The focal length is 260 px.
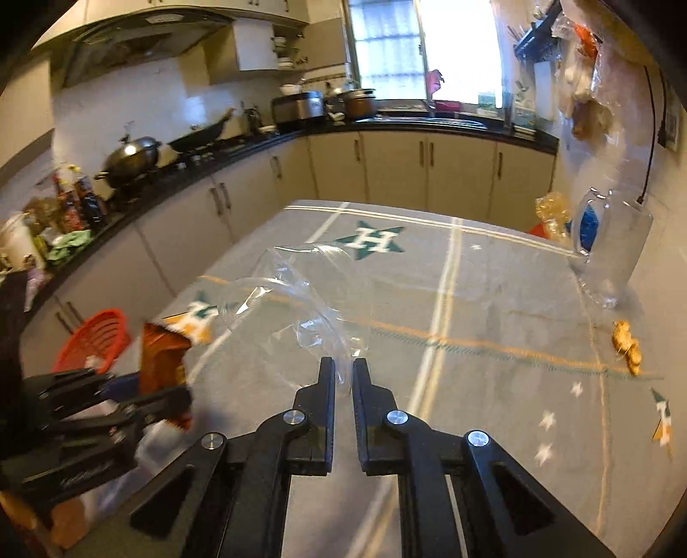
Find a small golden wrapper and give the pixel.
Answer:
(627,343)

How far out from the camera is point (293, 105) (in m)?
1.272

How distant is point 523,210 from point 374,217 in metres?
1.181

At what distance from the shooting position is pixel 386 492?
0.147 m

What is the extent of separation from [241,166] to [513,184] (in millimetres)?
1351

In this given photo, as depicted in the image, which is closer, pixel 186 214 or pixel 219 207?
pixel 186 214

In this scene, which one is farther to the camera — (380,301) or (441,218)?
(441,218)

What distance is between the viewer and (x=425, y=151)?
1180 mm

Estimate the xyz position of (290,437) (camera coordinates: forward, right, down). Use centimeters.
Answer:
(7.0, -1.4, 4.2)

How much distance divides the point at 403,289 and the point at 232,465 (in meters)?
0.269

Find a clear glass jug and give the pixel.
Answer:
[614, 253]

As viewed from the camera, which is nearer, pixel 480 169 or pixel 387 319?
pixel 387 319

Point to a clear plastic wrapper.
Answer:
(292, 304)

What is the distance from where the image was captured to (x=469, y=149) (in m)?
1.057

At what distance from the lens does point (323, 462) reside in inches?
2.52

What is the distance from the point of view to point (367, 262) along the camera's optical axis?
34.6cm

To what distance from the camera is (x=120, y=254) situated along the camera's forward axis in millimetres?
656

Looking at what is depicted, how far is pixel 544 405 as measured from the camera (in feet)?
0.547

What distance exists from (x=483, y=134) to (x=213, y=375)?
143.3 centimetres

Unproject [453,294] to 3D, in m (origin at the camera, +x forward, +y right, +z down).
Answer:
(0.286, 0.133, -0.002)
